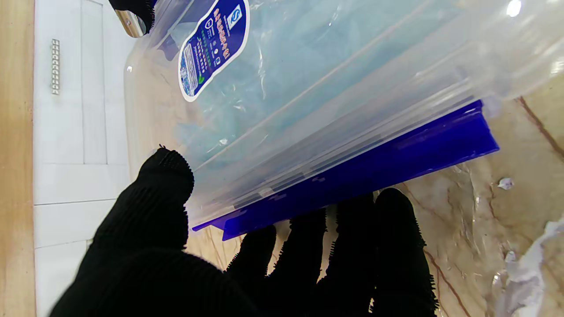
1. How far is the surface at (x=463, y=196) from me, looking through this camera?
0.109 m.
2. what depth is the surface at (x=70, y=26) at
0.334 m.
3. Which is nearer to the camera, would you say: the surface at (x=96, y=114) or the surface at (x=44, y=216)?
The surface at (x=44, y=216).
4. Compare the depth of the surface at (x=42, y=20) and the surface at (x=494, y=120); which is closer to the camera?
The surface at (x=494, y=120).
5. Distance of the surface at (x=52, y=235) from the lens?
0.285 m.
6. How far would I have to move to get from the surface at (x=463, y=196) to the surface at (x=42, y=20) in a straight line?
0.491 m.
